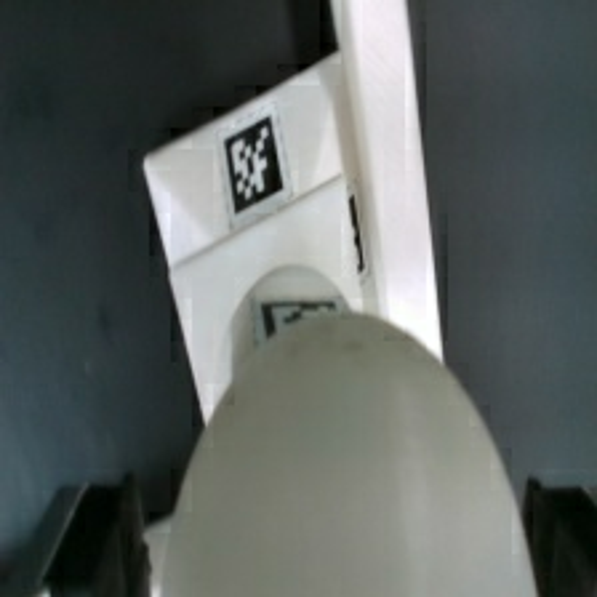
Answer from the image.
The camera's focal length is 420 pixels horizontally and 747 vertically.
Range to point (518, 294) in inches? A rough figure will do. Tell me briefly.
Somewhere near 8 inches.

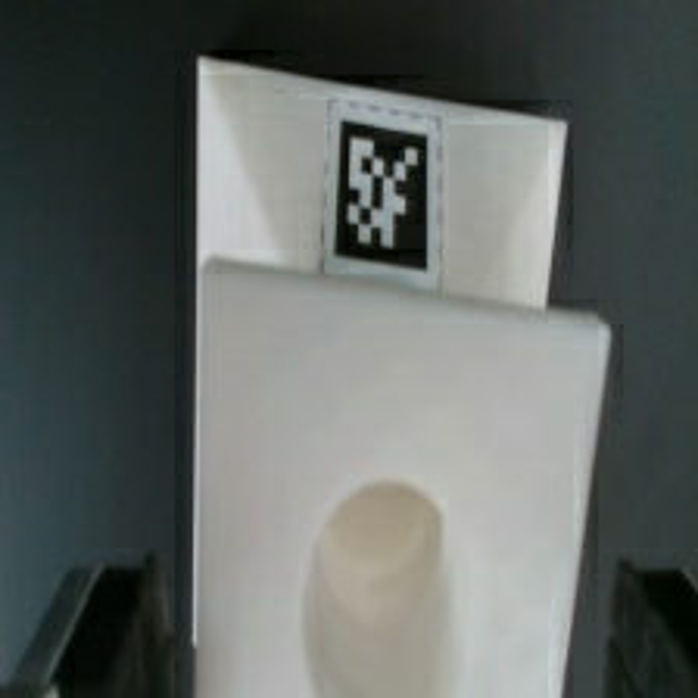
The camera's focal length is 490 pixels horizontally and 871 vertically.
Range to point (534, 185) in inches? A rough figure will do. Tell me briefly.
Somewhere near 5 inches.

